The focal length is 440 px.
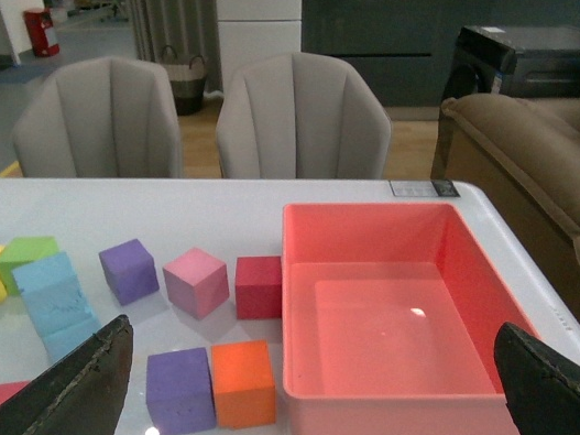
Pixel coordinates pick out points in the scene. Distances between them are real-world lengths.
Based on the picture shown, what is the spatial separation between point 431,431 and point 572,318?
1.075 ft

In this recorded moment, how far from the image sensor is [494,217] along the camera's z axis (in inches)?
32.17

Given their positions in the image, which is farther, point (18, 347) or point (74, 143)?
point (74, 143)

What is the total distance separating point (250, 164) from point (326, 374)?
2.438 ft

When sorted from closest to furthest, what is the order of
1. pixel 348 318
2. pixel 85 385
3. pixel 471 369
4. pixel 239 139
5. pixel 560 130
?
pixel 85 385
pixel 471 369
pixel 348 318
pixel 239 139
pixel 560 130

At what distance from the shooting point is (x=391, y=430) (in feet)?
1.289

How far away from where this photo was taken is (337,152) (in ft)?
3.936

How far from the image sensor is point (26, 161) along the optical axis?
3.839 feet

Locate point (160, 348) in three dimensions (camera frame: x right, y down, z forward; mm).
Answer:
(-162, 164, 536)

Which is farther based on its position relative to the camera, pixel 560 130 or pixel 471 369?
pixel 560 130

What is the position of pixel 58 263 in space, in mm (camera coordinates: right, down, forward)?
(-257, 51, 476)

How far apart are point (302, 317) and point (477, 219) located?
0.422 meters

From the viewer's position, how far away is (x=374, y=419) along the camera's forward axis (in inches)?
15.09

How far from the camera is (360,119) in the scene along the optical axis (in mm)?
1133

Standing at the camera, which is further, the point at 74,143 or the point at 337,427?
the point at 74,143

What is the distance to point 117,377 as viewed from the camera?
0.088 metres

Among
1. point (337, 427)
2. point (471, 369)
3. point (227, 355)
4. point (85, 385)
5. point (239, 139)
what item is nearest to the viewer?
point (85, 385)

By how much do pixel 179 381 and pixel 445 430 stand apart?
0.251 meters

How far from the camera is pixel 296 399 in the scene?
37.1 centimetres

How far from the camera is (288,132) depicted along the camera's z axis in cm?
117.4

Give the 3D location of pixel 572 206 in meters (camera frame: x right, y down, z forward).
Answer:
(0.648, -0.025, 1.016)

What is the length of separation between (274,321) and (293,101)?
728 mm

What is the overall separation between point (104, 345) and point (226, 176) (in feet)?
3.402
